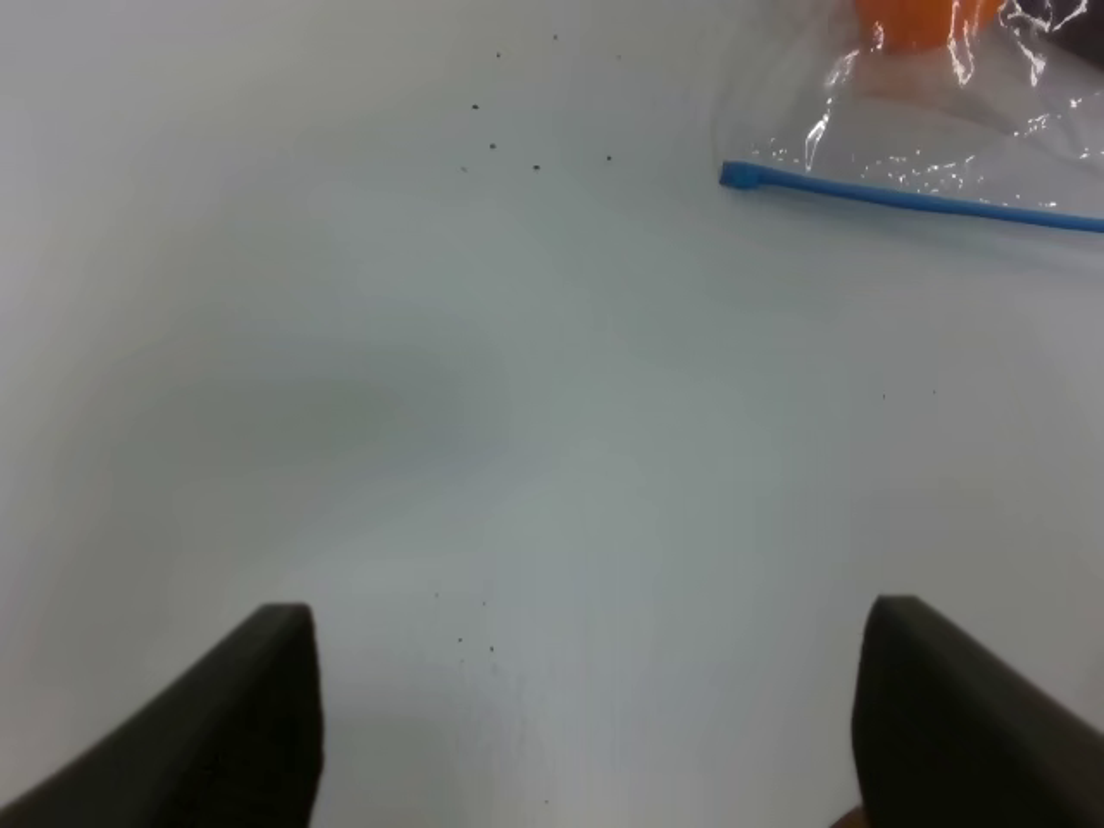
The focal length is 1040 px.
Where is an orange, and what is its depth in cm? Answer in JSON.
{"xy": [928, 30], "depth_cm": 50.4}
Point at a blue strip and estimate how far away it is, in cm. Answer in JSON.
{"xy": [742, 176], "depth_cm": 45.9}
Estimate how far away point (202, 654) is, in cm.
32.8
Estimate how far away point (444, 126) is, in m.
0.47
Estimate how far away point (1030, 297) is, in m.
0.43
